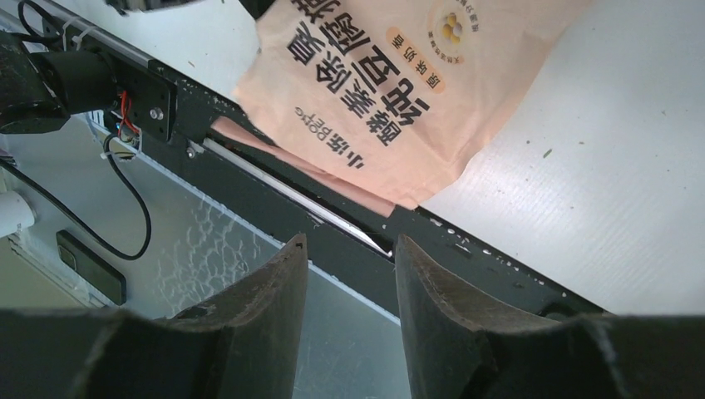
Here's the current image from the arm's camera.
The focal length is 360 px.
Q1. Find the distance between the black rail at (x=332, y=225) and the camera. In cm, please.
A1. 35.5 cm.

Q2. Please report the distance between the lens and the spot at pixel (x=185, y=229). In cm, please.
A2. 46.1 cm.

Q3. Which is further off, the spot at pixel (x=472, y=169) or the spot at pixel (x=56, y=241)?
A3. The spot at pixel (x=56, y=241).

Q4. How far away does the spot at pixel (x=154, y=311) sit from the point where this was shot, in cm?
A4. 59.0 cm.

Q5. Is the spot at pixel (x=192, y=352) less than 2 cm from the camera? True or false?
A5. False.

Q6. Can you tell how far the spot at pixel (x=449, y=139) is from the camera, in cm?
A6. 24.0 cm.

